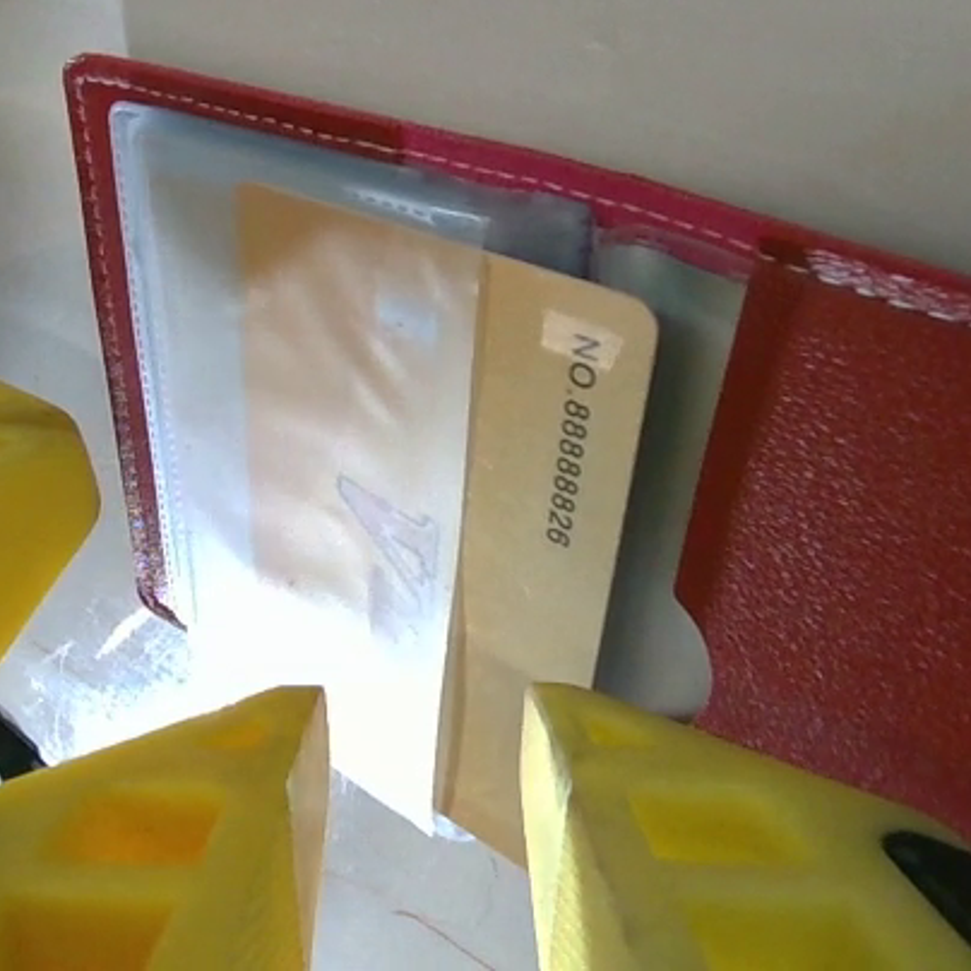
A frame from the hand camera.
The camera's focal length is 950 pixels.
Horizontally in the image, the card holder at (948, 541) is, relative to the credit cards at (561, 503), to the right.
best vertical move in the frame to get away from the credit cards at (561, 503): down
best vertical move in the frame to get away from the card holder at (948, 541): down
